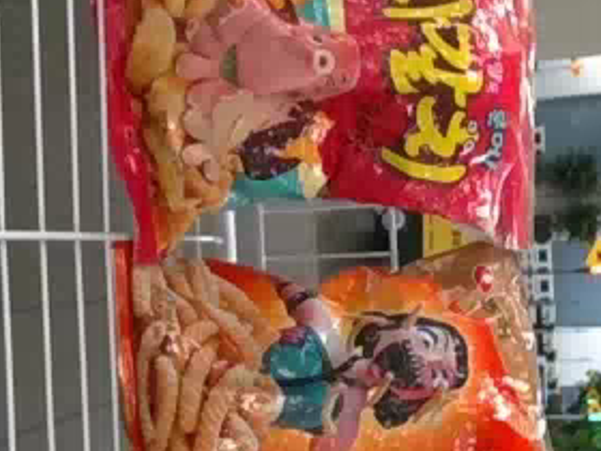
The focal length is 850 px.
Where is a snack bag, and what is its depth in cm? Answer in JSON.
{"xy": [342, 56], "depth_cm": 36.6}
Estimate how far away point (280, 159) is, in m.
0.39
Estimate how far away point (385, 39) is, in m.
0.38
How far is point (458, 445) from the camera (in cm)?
39.4
